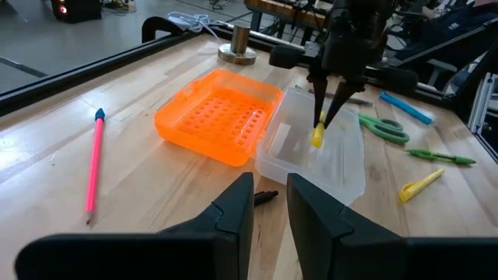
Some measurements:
Distance from the fingertips to the pink pencil at pixel (94, 163): 23.9 cm.
